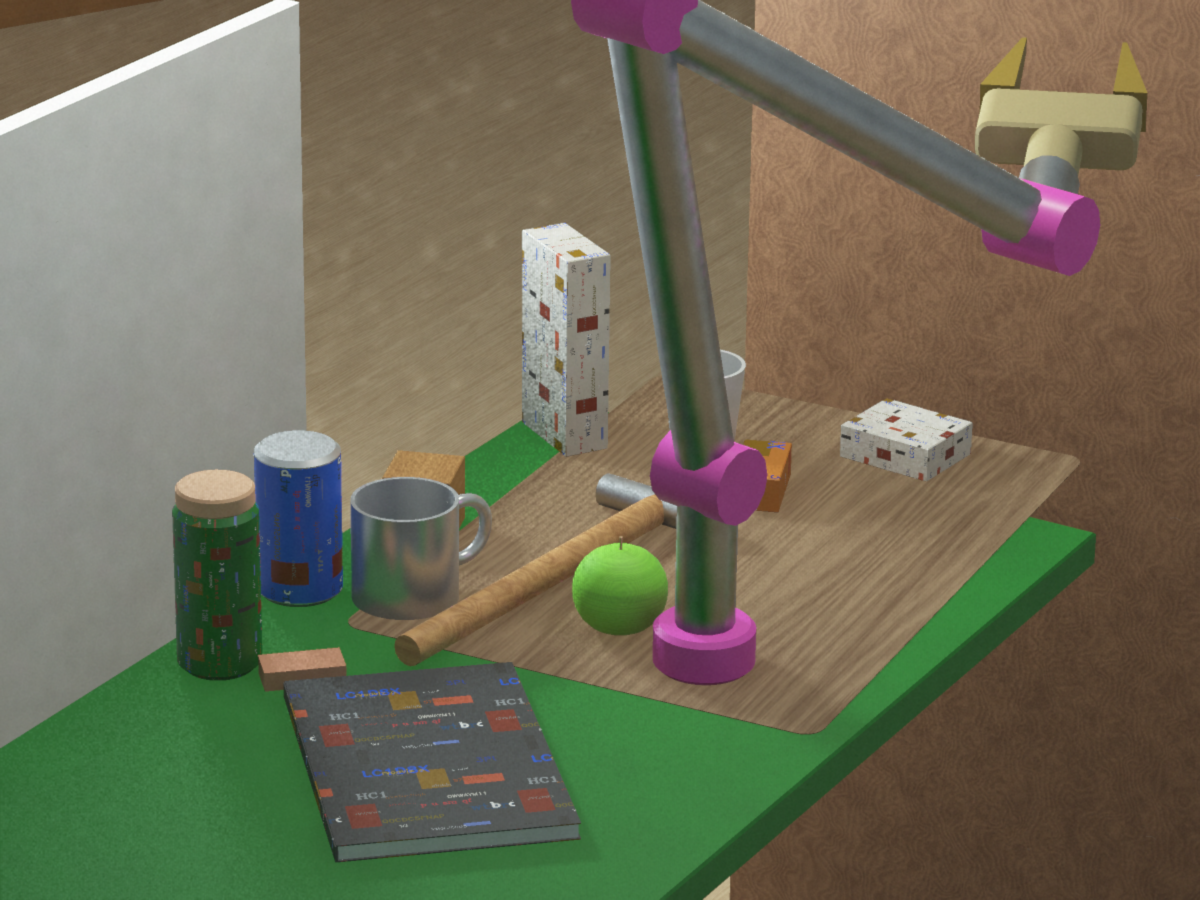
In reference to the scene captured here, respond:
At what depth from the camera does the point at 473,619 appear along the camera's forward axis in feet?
10.066

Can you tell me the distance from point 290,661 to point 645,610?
0.268 metres

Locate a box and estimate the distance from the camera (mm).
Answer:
(565, 339), 3346 mm

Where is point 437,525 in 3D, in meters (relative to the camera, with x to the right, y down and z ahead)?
(-0.122, 0.057, 3.083)

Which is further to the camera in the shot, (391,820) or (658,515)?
(658,515)

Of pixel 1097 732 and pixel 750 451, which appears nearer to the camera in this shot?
pixel 750 451

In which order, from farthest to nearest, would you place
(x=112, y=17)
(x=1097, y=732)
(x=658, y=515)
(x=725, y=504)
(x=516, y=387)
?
(x=112, y=17)
(x=516, y=387)
(x=1097, y=732)
(x=658, y=515)
(x=725, y=504)

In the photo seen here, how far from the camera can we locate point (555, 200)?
606.3 cm

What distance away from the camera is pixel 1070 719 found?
3.776 m

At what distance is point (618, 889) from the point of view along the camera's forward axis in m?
2.737

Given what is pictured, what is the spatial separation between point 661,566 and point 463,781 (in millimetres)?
306

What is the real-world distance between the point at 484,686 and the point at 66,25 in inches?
157.56

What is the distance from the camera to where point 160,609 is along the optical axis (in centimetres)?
353.6

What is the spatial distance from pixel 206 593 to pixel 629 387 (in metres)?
2.469

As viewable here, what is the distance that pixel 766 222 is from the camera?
376.2cm

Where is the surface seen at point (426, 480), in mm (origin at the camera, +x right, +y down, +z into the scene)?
(-133, 23, 3141)

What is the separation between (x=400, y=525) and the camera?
3.073m

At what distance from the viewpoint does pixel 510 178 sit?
20.169ft
